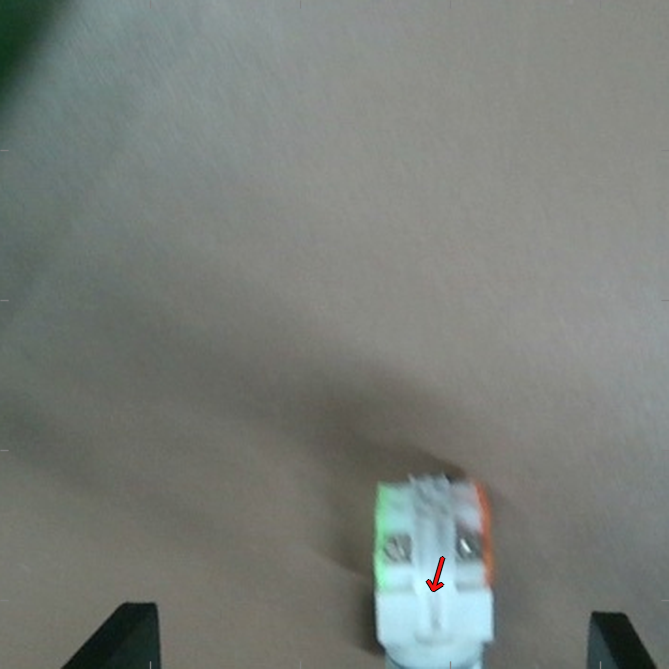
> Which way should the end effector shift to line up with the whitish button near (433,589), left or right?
right
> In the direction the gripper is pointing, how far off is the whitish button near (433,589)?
2.3 centimeters
